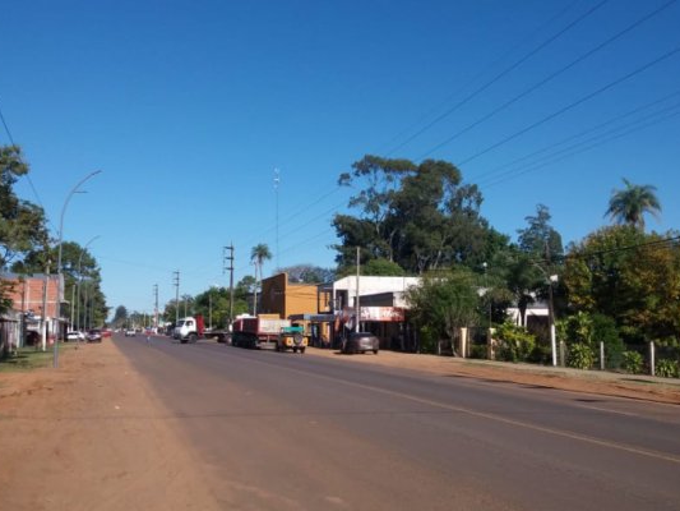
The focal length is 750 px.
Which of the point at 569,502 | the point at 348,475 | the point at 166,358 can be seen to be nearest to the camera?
the point at 569,502

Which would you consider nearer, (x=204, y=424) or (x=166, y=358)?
(x=204, y=424)

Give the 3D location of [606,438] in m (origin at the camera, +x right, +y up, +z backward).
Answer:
(4.54, -3.12, -12.85)

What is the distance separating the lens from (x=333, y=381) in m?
25.9

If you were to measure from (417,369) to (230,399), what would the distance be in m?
18.5

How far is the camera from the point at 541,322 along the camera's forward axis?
7180 cm

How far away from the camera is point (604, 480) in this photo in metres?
9.16

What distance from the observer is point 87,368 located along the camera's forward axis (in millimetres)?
34073

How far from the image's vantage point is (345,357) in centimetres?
5058

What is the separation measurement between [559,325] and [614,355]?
4.23m

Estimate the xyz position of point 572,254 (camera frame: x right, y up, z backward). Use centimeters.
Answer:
(1522, 4, -4943)

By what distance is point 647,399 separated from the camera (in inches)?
904

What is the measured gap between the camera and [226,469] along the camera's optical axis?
995 centimetres

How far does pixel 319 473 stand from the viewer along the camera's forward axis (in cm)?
961

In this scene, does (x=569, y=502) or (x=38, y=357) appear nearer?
(x=569, y=502)

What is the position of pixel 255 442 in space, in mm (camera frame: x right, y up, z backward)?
(-1378, -3059, -12223)

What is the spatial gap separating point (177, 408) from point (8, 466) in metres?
7.47

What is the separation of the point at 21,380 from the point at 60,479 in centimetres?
1881

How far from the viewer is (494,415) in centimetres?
1618

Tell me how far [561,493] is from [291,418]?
7.77 m

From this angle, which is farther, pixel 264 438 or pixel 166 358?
pixel 166 358

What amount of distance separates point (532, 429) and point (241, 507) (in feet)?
25.2

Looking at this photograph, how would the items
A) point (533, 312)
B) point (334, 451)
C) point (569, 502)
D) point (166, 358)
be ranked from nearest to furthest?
point (569, 502) → point (334, 451) → point (166, 358) → point (533, 312)
